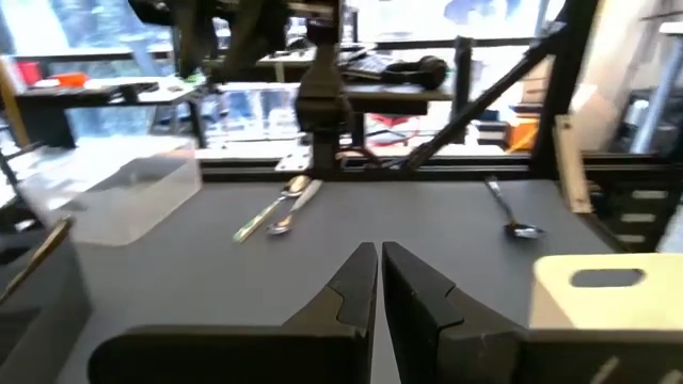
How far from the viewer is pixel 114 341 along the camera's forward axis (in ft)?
0.11

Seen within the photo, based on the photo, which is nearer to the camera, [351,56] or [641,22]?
[351,56]

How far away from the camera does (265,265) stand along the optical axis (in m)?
0.39

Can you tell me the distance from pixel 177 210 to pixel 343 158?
0.885 ft

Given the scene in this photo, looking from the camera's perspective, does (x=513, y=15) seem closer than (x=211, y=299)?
No

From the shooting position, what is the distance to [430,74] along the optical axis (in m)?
0.94

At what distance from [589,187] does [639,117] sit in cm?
272.5

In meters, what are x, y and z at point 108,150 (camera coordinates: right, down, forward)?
(-0.381, -0.072, 0.552)

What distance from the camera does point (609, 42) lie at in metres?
2.58

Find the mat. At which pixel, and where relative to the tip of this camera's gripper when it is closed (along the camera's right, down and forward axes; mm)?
[380,219], offset (38, 13, 363)

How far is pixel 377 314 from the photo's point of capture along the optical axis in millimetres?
322

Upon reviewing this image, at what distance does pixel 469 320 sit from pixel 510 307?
30.8cm

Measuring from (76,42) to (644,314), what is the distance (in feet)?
12.10

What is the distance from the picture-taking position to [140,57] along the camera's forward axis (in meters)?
2.59

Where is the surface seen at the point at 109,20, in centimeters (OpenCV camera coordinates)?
(-185.0, -137.4, 268.5)

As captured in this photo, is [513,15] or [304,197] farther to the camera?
[513,15]

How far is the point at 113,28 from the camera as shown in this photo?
2.70m

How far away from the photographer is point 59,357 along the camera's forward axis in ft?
0.91
